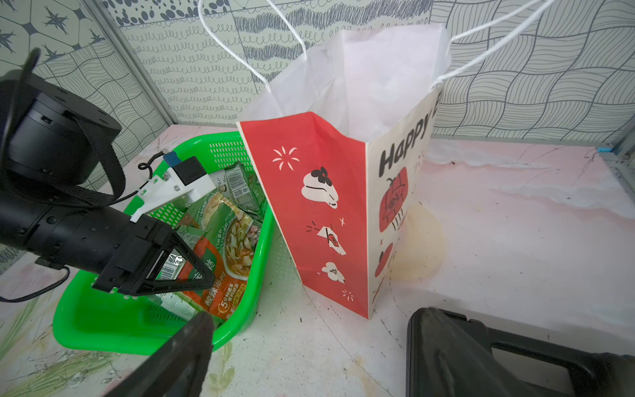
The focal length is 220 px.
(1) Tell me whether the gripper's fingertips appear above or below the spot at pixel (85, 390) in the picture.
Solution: above
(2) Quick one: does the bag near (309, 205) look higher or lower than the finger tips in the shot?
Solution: higher
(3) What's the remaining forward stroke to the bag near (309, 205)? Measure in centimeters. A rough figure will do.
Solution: 12 cm
